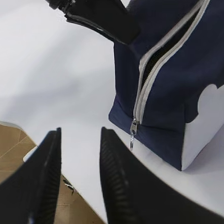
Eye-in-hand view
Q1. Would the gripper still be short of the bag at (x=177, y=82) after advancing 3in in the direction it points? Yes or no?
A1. yes

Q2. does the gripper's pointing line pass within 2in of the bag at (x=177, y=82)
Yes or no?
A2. no

